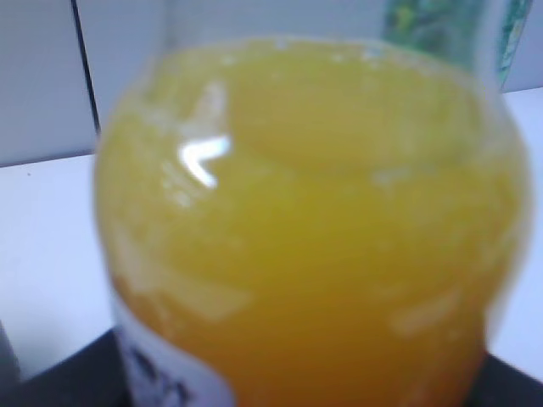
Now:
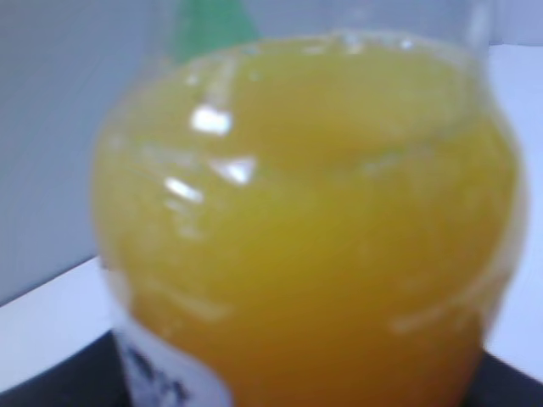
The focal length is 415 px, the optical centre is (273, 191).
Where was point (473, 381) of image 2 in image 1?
on the gripper
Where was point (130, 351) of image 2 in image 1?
on the gripper
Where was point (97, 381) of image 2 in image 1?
on the gripper
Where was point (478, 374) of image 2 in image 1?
on the gripper
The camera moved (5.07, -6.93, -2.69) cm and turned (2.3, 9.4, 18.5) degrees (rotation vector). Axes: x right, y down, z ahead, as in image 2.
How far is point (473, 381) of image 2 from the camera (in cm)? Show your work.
Same point in image 1: it moves with the camera, so can't triangulate
Depth: about 6.9 cm
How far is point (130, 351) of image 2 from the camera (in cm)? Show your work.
Same point in image 1: it moves with the camera, so can't triangulate
Depth: about 8.1 cm
